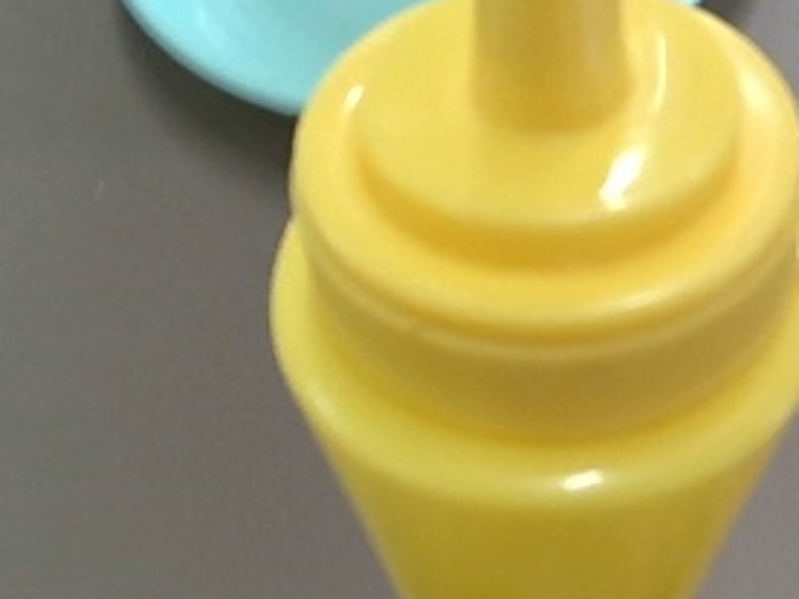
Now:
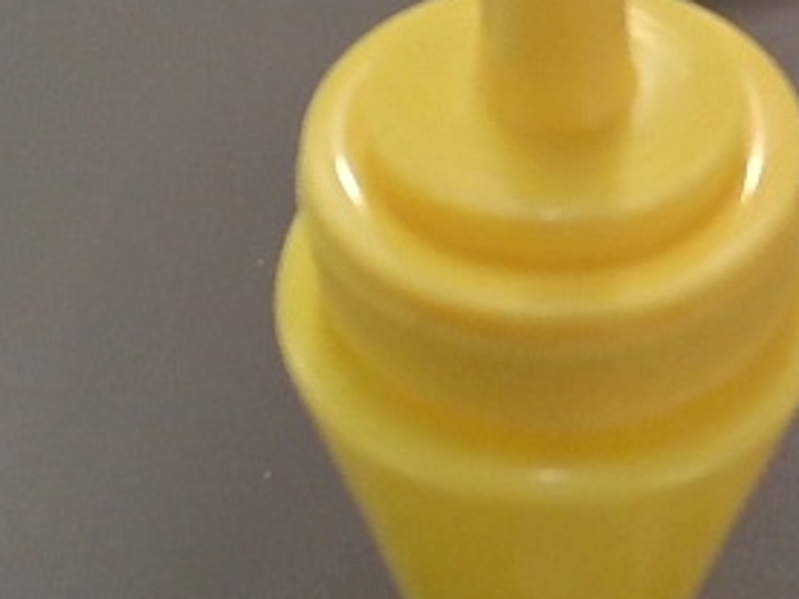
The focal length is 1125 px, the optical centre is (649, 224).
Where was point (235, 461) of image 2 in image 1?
out of view
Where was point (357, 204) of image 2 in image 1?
moved
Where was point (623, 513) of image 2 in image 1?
moved
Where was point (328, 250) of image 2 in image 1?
moved
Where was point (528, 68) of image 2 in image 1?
moved
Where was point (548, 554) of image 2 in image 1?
moved
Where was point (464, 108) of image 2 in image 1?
moved
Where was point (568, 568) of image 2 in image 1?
moved
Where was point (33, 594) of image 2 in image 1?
out of view
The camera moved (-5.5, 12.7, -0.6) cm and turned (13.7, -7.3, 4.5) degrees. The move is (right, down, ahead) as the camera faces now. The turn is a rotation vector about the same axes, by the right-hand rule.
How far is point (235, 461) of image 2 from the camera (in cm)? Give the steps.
In image 1: out of view, so can't triangulate
Depth by eye ~ 24.7 cm
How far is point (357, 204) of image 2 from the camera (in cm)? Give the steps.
In image 1: it moved, so can't triangulate
Depth by eye ~ 8.8 cm
